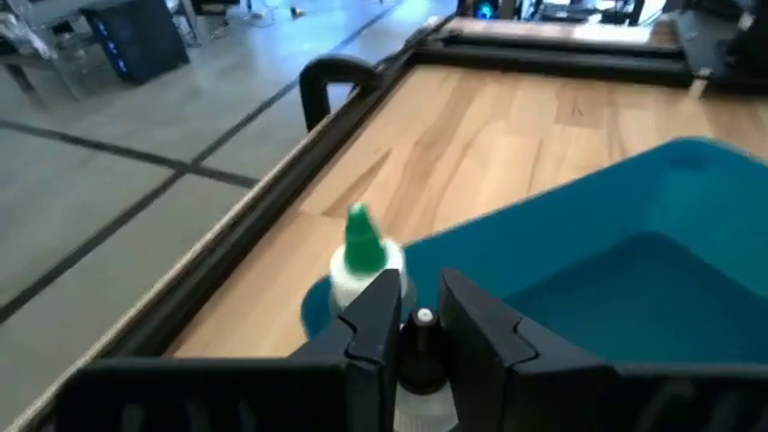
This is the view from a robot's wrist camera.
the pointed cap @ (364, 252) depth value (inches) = 4.8
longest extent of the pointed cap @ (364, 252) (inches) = 0.9
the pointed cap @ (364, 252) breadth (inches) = 0.4
